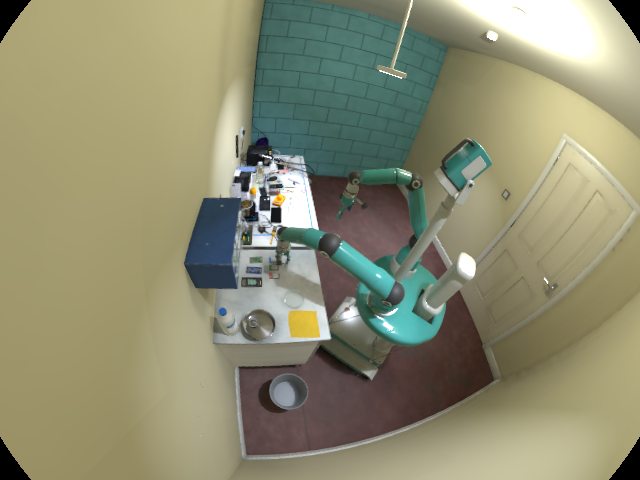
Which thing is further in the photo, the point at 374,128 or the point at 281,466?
the point at 374,128

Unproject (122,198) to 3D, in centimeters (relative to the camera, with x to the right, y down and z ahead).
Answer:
(-34.2, -7.2, 28.3)

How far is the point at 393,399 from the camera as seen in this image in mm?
1420

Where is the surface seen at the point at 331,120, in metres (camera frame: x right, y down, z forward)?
(0.153, -1.588, 2.723)

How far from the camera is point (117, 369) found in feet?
0.71

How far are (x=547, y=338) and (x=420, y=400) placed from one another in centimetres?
125.2

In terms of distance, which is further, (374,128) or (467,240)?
(374,128)

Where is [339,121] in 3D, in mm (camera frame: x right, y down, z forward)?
(262, -1589, 2747)

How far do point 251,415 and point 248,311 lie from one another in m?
0.91

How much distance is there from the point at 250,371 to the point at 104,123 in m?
1.69

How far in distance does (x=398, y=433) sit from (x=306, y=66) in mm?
3657

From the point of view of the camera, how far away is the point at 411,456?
62.3 centimetres

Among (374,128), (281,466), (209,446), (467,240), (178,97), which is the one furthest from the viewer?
(374,128)

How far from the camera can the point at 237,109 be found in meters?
1.40

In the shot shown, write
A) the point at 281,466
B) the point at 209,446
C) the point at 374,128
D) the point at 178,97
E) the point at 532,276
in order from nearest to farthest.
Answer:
the point at 178,97 < the point at 209,446 < the point at 281,466 < the point at 532,276 < the point at 374,128

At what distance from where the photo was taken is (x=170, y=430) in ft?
1.02

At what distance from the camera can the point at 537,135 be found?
1178 mm

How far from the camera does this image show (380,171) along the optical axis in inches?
38.87

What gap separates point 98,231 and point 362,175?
0.98m

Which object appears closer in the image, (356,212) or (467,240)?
(467,240)

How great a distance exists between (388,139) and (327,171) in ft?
3.46

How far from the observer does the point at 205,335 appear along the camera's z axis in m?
0.78

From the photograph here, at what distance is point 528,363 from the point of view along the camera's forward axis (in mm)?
1212
